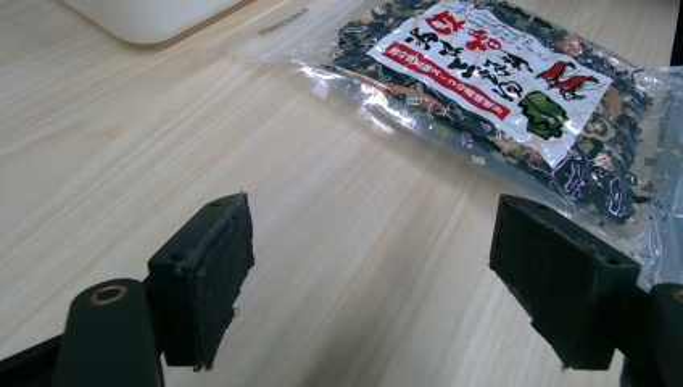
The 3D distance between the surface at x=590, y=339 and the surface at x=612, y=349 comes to 0.5 centimetres.
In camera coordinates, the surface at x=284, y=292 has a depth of 13.8 centimetres.
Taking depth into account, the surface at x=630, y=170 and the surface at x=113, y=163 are 25.3 centimetres apart.
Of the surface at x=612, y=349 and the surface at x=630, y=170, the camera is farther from the surface at x=630, y=170.
